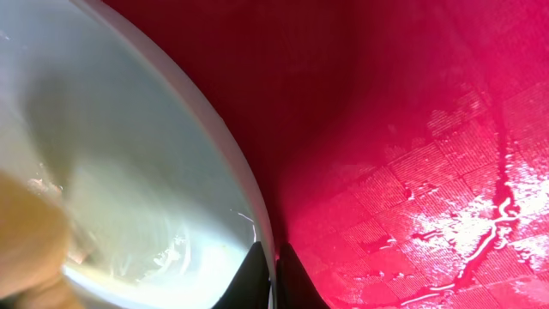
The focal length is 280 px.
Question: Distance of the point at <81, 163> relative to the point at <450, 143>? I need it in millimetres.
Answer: around 119 millimeters

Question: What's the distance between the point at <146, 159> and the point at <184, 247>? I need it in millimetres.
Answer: around 40 millimeters

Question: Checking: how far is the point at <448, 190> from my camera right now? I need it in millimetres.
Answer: around 70 millimeters

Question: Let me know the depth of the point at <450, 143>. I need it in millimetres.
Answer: around 65 millimeters

